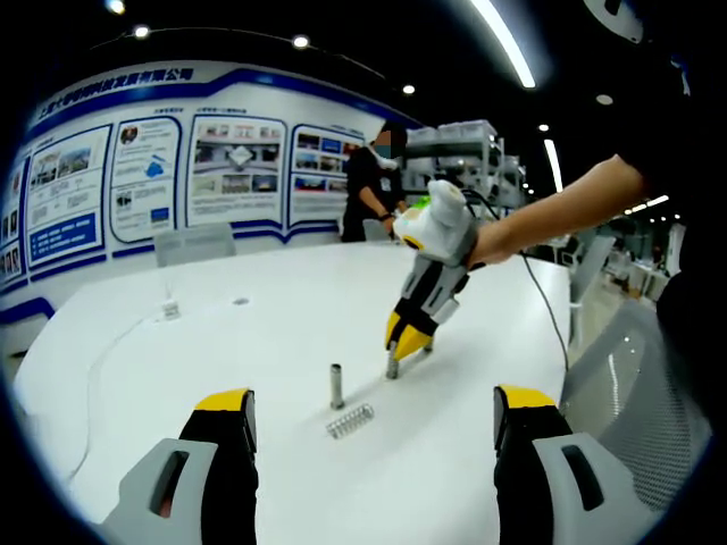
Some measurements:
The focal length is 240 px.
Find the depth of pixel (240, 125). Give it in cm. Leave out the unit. 162.3
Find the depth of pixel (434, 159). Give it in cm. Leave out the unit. 329.4
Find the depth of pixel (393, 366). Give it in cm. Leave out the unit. 29.1
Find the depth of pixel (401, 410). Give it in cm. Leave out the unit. 24.1
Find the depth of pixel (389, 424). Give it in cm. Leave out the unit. 22.0
